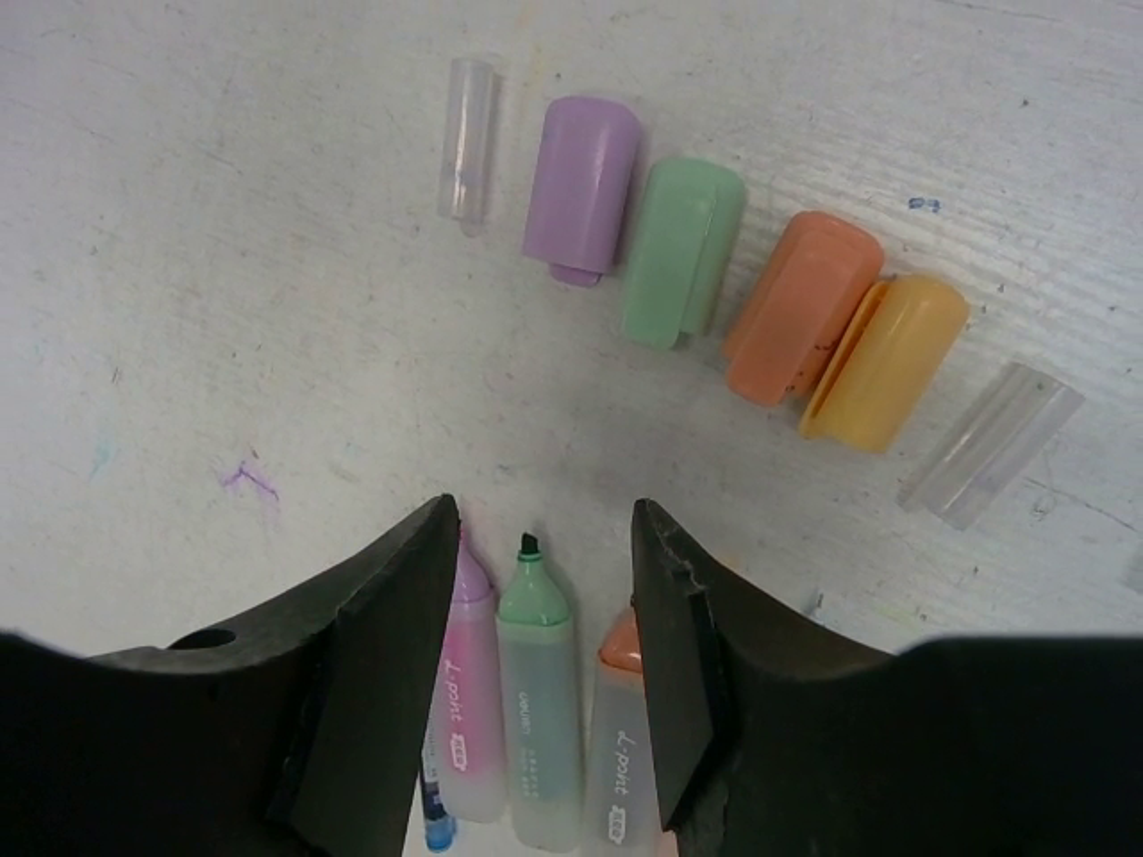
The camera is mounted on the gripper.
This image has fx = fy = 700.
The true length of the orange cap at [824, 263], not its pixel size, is 4.5 centimetres.
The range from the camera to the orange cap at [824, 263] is 15.5 centimetres.
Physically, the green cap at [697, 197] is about 4.5 centimetres in length.
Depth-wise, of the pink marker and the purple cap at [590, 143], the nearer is the purple cap.
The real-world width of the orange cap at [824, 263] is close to 2.3 centimetres.
